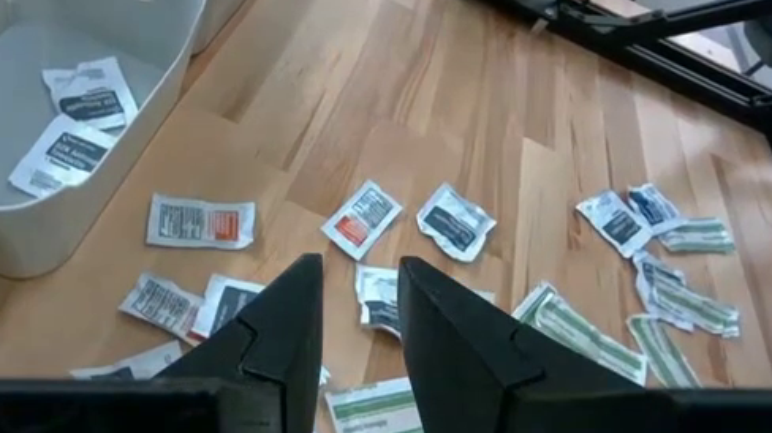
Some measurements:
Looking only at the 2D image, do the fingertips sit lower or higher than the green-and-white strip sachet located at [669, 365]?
In the 2D image, the fingertips appear higher than the green-and-white strip sachet located at [669, 365].
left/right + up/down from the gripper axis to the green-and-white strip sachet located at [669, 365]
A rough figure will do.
The gripper should go 23 cm to the right and 18 cm down.
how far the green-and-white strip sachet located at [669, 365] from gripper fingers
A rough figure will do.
35 cm away.
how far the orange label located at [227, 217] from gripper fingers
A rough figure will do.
22 cm away.
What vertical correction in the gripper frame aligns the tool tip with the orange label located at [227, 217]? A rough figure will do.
The TCP, moving up or down in the gripper's frame to center on the orange label located at [227, 217], needs to go 6 cm down.
